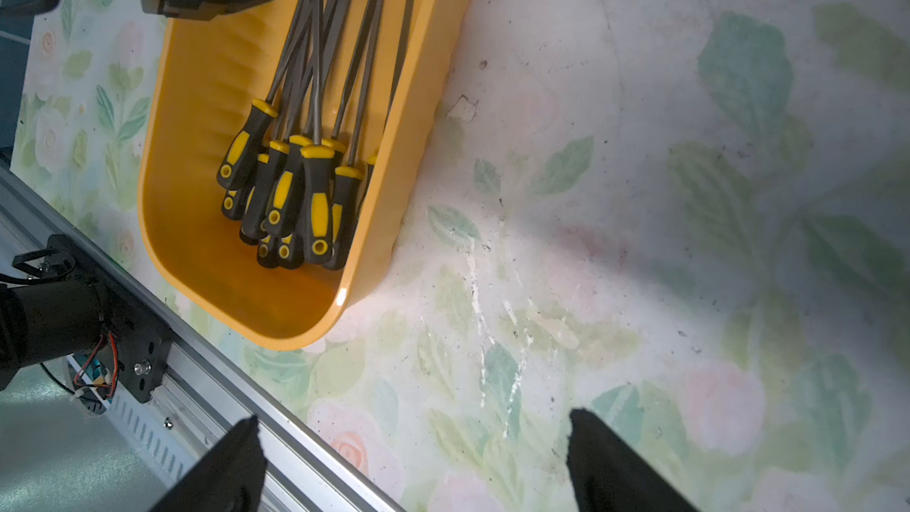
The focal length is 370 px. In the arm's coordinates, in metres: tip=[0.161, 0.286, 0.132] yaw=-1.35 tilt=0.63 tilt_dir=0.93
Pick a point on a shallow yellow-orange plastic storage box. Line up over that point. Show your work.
Shallow yellow-orange plastic storage box: pixel (282, 308)
Spot straight below the gripper: (498, 314)
Error right in the picture ≈ -0.122 m
Error up in the picture ≈ -0.003 m
Picture right, in the arm's axes = (cos(yaw), sin(yaw)) = (cos(-1.35), sin(-1.35)) = (0.219, -0.976)
Picture up, in the arm's axes = (-sin(yaw), cos(yaw)) = (0.976, 0.219)
Move = error right * picture right + error up * picture up = -0.122 * (0.219, -0.976) + (-0.003) * (0.976, 0.219) = (-0.030, 0.118) m
Goal = tip + move = (0.161, 0.286) + (-0.030, 0.118) = (0.131, 0.404) m
Distance to move = sqrt((-0.030)^2 + 0.118^2) = 0.122 m
Lined up before the move (within 0.02 m)? 0.122 >= 0.02, so no
